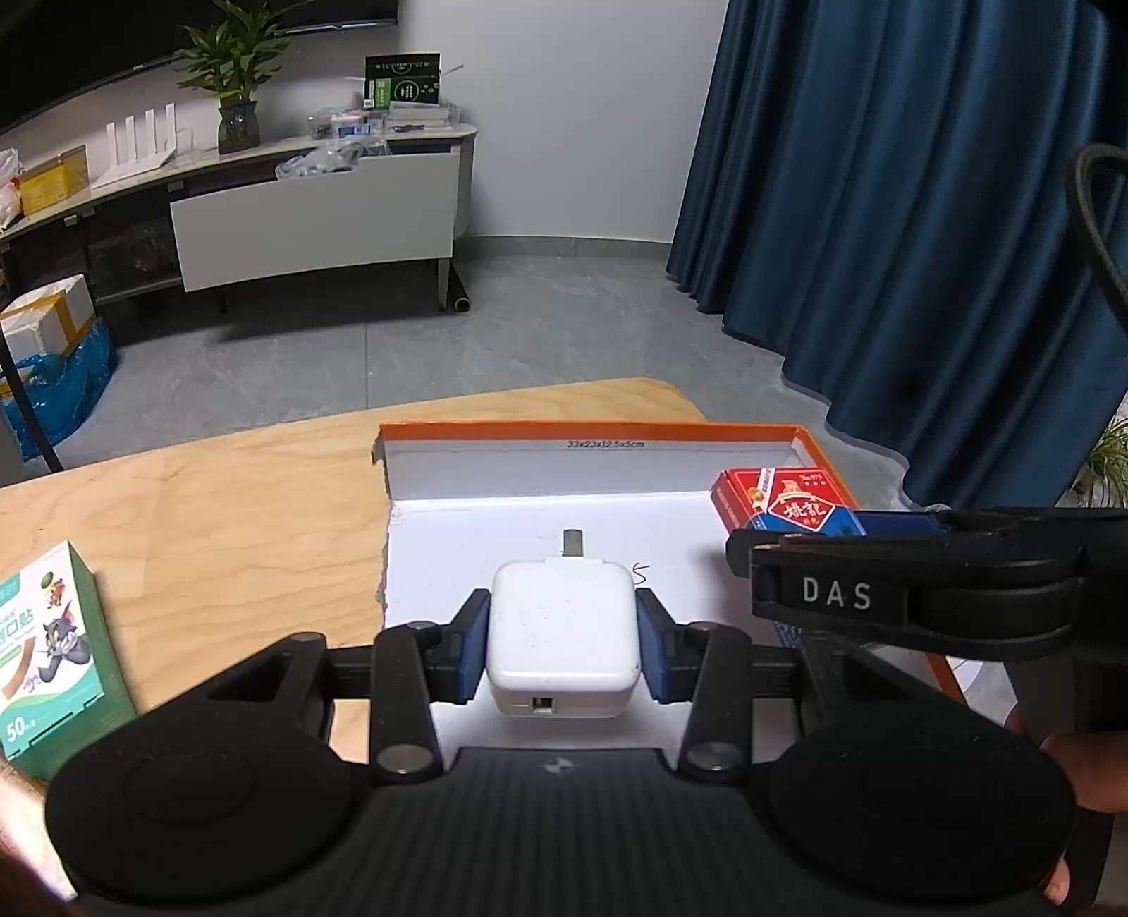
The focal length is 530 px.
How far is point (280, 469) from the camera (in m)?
0.27
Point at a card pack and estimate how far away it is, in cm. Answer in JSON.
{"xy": [783, 501], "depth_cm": 20.2}
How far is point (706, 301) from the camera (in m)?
1.42
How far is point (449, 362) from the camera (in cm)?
106.9
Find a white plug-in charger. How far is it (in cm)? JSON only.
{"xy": [562, 635], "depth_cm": 12.8}
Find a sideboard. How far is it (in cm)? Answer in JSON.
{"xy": [318, 212], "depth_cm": 85.6}
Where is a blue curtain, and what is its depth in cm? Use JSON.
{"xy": [917, 212], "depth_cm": 75.7}
